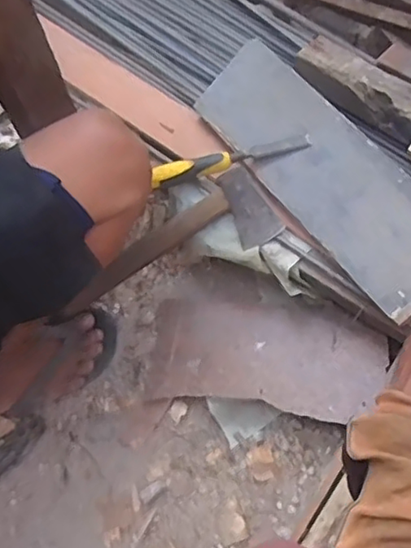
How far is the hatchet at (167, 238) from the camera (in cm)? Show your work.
Edge pixels: (51, 323), (258, 188)
Real size ≈ 34.8 cm
Apparent size = √((258 - 51)² + (323 - 188)²) = 247 px
Focal length ≈ 610 px
Distance from the camera = focal length · real size / apparent size = 610 · 34.8 / 247 = 85.9 cm
